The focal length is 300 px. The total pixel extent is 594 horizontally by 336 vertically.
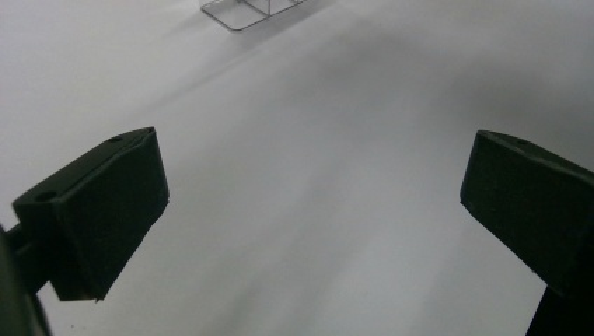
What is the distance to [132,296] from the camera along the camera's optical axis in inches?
5.84

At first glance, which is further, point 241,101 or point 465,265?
point 241,101

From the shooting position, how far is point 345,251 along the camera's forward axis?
0.171 metres

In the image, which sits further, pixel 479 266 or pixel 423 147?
pixel 423 147

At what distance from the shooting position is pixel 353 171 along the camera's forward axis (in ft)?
0.668

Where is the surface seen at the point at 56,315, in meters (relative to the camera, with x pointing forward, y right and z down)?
(0.141, -0.112, 0.070)

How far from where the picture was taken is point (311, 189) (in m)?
0.193

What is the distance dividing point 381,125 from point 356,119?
2.0 cm

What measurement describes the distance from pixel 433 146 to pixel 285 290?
5.84 inches

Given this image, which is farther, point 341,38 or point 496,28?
point 496,28

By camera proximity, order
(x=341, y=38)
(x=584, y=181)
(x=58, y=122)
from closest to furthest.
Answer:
(x=584, y=181) < (x=58, y=122) < (x=341, y=38)

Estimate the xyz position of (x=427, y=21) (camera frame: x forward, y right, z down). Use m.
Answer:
(0.324, 0.142, -0.157)

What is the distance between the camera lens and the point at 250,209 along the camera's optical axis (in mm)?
181

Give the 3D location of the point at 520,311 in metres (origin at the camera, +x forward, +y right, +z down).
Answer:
(0.160, 0.119, 0.077)

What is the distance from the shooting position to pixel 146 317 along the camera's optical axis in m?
0.143

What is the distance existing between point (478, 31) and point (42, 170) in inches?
15.86

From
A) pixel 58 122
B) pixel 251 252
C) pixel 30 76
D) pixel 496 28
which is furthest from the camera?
pixel 496 28

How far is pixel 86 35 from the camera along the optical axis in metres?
0.266

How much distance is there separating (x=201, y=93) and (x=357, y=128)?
124 millimetres

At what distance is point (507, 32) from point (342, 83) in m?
0.213

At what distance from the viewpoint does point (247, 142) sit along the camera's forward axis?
211mm

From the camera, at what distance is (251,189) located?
18.9cm

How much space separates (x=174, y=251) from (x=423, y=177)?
16.3cm
